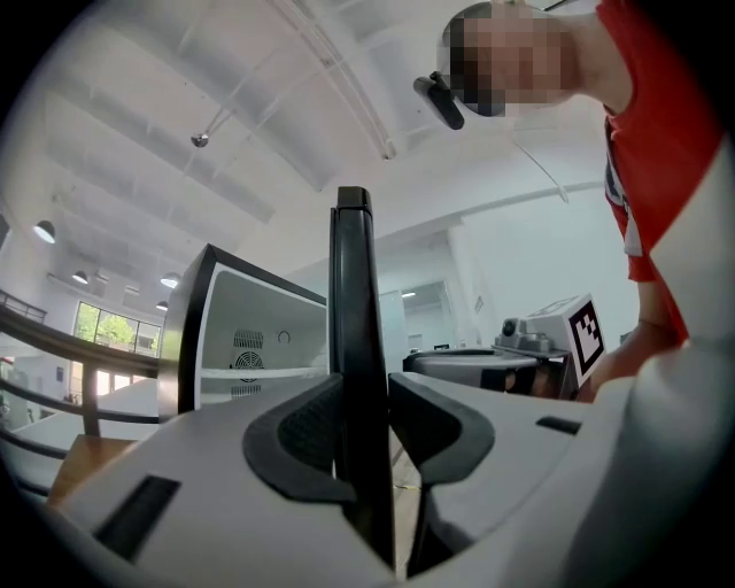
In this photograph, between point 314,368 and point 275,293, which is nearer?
point 275,293

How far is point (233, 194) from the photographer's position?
8.426 feet

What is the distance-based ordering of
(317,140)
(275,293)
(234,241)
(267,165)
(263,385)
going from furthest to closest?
(234,241) → (267,165) → (317,140) → (263,385) → (275,293)

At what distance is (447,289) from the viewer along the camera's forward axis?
3.248m

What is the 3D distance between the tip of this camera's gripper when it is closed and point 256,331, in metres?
0.481

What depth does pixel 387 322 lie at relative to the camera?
12.008 ft

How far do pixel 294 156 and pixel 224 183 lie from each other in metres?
1.537

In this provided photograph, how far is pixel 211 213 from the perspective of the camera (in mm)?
2760

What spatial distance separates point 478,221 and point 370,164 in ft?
5.748

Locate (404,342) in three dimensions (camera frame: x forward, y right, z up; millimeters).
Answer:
(3344, 765, -1016)

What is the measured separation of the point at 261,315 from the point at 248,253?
383.9 cm

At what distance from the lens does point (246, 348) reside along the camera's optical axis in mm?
409

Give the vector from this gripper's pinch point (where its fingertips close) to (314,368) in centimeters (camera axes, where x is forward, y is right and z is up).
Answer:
(39.6, -17.2, -18.5)

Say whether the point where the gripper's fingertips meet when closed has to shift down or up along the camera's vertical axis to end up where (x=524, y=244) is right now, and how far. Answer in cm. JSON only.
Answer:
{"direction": "up", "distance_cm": 44.8}

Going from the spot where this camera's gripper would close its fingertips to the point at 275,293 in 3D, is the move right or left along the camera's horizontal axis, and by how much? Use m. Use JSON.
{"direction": "left", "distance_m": 0.185}

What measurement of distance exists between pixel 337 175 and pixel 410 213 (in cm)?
172.0

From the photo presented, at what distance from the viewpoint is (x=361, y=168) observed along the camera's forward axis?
7.431ft

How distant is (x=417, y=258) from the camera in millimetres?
3778

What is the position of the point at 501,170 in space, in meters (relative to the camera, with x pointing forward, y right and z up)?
(1.251, 1.340, 1.212)

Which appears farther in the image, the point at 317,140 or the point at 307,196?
the point at 307,196

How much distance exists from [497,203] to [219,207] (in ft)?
14.823

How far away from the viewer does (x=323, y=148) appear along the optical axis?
6.768 feet

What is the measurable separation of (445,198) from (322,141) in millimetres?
1910

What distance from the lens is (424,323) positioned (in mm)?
6978

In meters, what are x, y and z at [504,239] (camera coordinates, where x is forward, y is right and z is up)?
(1.193, 1.156, 0.441)

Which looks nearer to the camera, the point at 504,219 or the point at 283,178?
the point at 504,219

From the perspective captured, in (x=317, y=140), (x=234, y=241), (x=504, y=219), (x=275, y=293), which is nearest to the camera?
(x=275, y=293)
